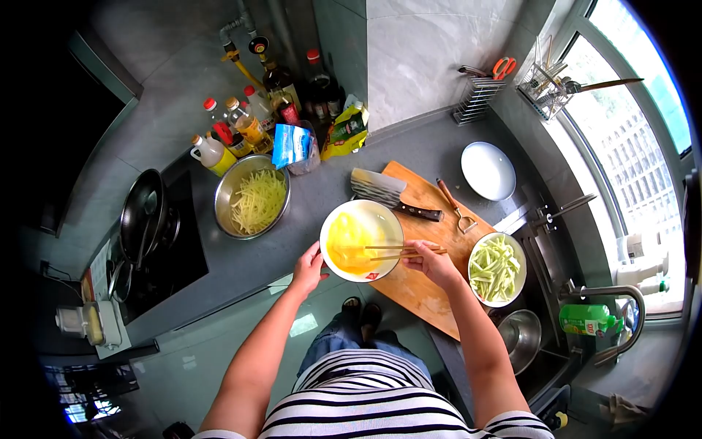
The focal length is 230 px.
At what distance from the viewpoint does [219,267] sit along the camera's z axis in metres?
0.59

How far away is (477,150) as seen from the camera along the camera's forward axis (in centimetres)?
59.6

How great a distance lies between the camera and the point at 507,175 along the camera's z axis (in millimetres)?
596

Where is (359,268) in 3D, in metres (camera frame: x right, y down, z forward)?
(0.002, 0.100, 0.544)

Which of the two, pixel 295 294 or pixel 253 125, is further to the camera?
pixel 253 125

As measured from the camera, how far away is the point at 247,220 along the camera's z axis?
58.5cm

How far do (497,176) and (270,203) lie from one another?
2.264ft

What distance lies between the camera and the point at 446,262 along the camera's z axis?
44.4 centimetres

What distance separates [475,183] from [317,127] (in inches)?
22.52

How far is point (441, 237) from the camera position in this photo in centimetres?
57.8

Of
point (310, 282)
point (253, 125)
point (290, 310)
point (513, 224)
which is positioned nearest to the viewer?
point (290, 310)

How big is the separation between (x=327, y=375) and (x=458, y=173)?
64.3 cm

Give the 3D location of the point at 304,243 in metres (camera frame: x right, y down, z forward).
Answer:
(-0.148, 0.043, 0.606)

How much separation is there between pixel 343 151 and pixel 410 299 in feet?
1.44

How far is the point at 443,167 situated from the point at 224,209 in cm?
67.1

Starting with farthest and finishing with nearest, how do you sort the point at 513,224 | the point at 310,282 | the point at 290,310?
1. the point at 513,224
2. the point at 310,282
3. the point at 290,310

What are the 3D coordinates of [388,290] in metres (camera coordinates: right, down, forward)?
(0.075, 0.159, 0.555)

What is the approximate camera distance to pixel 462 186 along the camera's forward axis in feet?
2.05

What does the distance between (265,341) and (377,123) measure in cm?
61.5

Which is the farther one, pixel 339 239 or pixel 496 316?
pixel 496 316

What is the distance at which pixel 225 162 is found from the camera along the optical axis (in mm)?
578

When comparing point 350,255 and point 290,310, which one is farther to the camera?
point 350,255

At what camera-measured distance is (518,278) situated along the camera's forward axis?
0.53m
